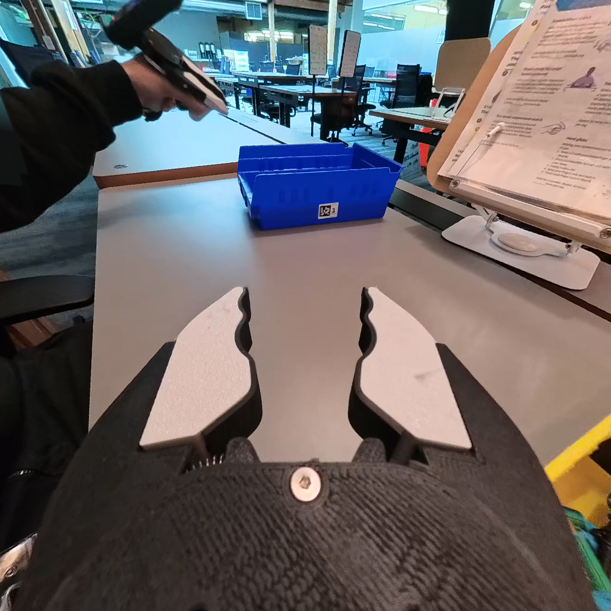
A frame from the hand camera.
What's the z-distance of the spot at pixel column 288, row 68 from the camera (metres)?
About 4.029 m.
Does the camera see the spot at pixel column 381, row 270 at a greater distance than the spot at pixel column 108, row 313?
Yes.
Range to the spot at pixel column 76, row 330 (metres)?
About 0.391 m.
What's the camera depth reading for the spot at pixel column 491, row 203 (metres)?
About 0.379 m.
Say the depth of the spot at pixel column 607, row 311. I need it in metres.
About 0.351 m.
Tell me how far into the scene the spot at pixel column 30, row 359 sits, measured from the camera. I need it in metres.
About 0.331 m.
